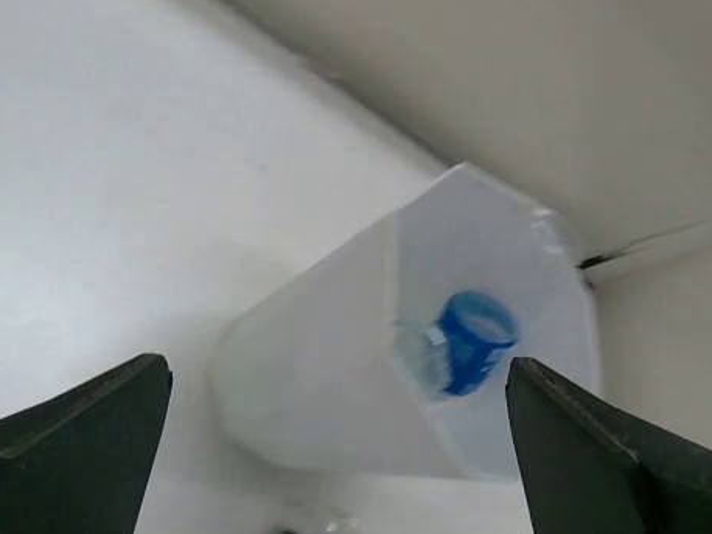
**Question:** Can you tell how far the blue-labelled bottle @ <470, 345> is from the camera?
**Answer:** approx. 18.6 inches

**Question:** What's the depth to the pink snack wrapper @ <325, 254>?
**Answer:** no pink snack wrapper in this image

